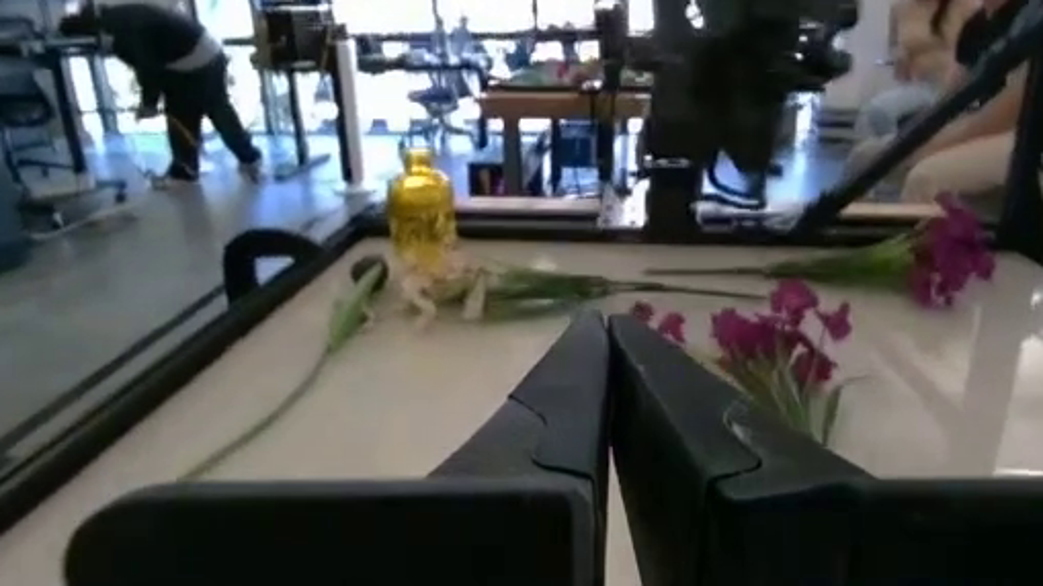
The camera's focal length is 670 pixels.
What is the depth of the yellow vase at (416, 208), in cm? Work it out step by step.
True span ≈ 6.6 cm
Edges: (388, 208), (453, 208)
Apparent span = 453 − 388 = 65 px
Depth = focal length × true span ÷ apparent span = 670 × 6.6 ÷ 65 = 68.0 cm
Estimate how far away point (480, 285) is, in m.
0.582
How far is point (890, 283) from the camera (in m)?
0.624
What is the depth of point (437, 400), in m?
0.452
